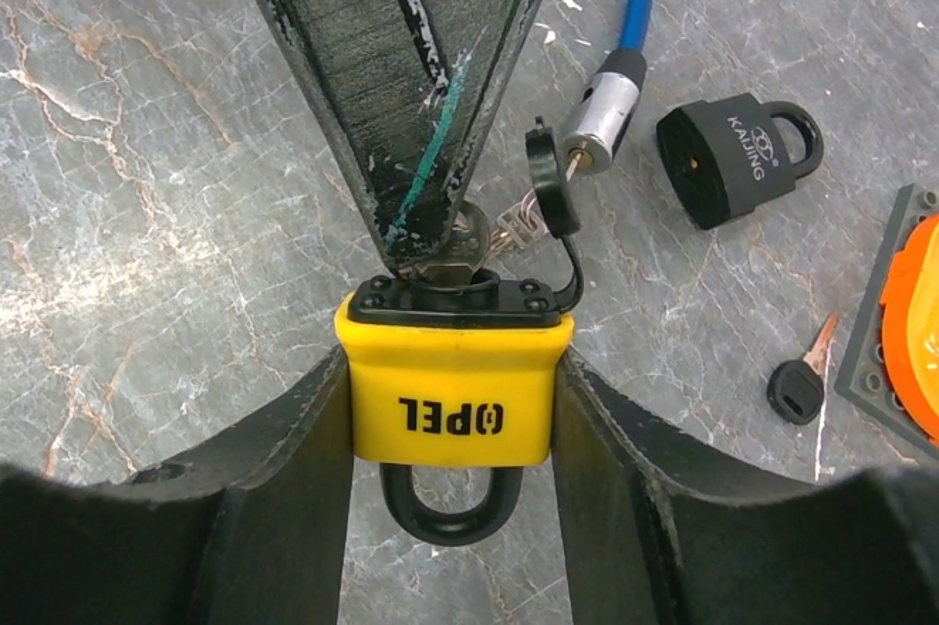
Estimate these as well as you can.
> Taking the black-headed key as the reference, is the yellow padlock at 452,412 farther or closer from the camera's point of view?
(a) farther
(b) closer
(b)
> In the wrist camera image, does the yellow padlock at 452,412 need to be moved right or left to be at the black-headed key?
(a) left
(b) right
(b)
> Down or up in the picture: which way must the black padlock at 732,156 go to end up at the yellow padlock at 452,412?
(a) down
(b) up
(a)
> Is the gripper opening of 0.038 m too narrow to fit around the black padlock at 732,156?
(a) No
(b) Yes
(b)
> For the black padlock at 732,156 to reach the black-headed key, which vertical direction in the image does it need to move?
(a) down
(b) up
(a)
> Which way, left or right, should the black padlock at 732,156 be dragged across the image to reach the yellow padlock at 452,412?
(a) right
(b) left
(b)
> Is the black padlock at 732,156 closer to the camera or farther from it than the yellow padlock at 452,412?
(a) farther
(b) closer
(a)
